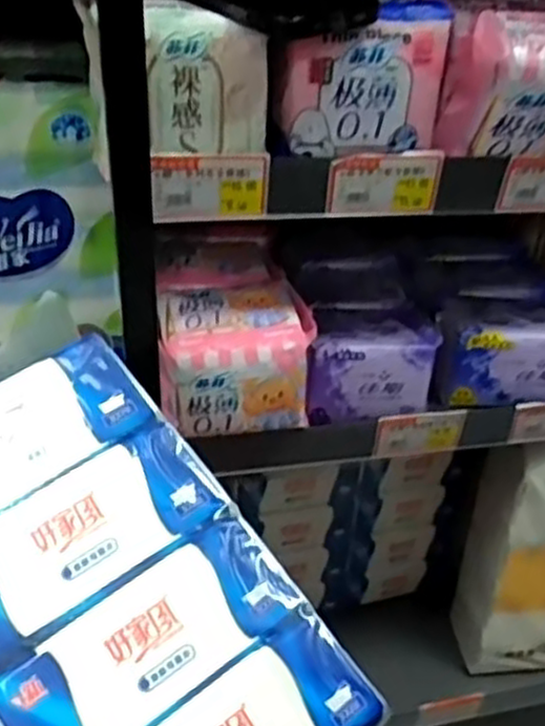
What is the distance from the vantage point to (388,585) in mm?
908

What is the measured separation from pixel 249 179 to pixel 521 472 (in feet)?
1.27

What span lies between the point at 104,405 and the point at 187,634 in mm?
114

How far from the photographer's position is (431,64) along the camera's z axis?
476 mm

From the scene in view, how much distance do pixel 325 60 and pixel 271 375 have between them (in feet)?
0.66

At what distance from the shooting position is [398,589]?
0.91m

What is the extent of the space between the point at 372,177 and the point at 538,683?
0.60 metres

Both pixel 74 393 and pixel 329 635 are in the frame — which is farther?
pixel 74 393

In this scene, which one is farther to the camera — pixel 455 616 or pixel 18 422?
pixel 455 616

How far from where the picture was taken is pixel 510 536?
0.74m

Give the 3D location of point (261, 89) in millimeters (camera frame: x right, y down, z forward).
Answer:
(-5, -152, 466)

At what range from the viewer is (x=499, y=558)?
763mm

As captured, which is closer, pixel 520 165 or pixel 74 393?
pixel 74 393

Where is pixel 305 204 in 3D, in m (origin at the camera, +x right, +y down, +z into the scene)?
(0.021, -0.099, 0.513)

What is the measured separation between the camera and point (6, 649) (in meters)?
0.33

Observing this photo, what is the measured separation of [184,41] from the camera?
1.445ft

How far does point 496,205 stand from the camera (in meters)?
0.54

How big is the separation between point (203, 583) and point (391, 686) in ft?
1.81

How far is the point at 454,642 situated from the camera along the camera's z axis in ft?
2.90

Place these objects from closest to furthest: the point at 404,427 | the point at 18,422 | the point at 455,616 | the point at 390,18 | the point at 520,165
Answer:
the point at 18,422 < the point at 390,18 < the point at 520,165 < the point at 404,427 < the point at 455,616

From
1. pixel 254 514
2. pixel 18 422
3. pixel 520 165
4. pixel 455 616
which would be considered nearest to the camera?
pixel 18 422

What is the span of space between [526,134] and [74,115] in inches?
10.88

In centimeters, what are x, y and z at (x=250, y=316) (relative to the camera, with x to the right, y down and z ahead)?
(-1.5, -3.2, 56.0)
